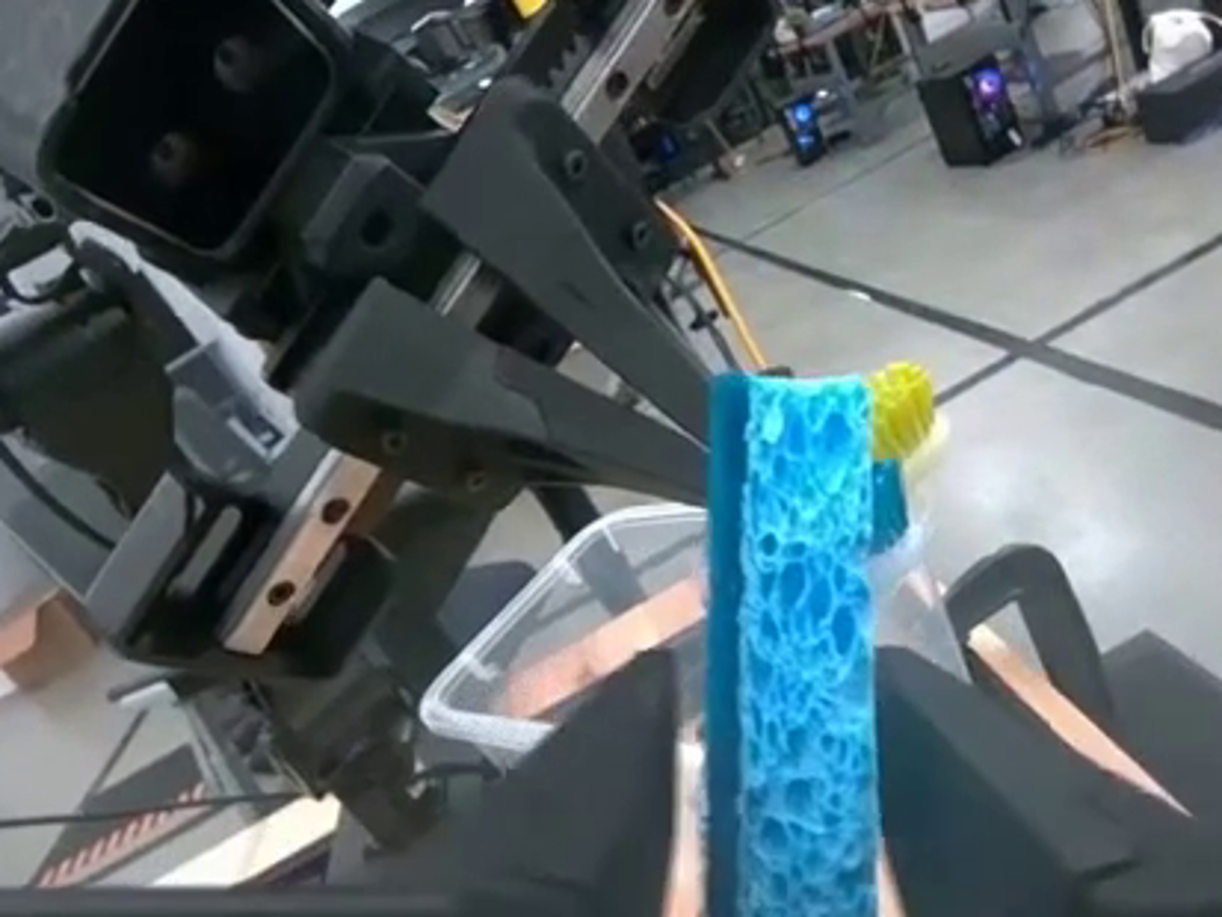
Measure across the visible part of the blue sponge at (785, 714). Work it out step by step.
Actual size ≈ 1.4 cm
Edges: (708, 714), (871, 714)
Size in pixels = 871 − 708 = 163 px
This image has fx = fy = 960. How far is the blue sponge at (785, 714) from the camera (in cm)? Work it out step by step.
Depth = focal length × actual size ÷ size in pixels = 960 × 1.4 ÷ 163 = 8.2 cm
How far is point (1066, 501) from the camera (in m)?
2.132
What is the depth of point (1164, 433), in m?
2.161
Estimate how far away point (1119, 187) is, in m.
3.577
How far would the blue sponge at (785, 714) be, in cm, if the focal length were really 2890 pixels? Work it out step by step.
Depth = focal length × actual size ÷ size in pixels = 2890 × 1.4 ÷ 163 = 24.8 cm
